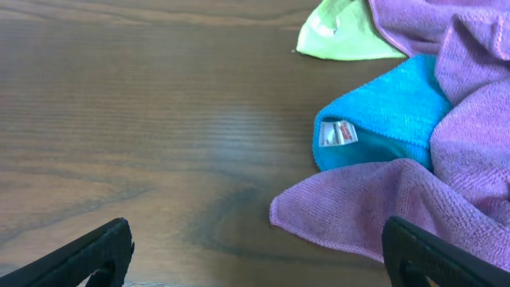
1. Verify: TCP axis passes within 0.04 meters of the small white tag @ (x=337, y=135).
Nope
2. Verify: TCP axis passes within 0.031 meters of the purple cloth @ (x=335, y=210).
Nope
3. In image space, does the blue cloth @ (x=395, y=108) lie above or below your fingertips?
Above
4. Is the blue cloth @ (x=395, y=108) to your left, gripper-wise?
Nope
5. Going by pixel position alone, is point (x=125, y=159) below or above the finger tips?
Above
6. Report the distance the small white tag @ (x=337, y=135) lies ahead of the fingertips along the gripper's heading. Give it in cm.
12.4 centimeters
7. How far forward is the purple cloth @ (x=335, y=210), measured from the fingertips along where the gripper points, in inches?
2.5 inches
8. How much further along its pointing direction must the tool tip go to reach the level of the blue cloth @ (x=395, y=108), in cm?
12.5 centimeters
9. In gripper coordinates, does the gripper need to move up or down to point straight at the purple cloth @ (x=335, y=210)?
Down
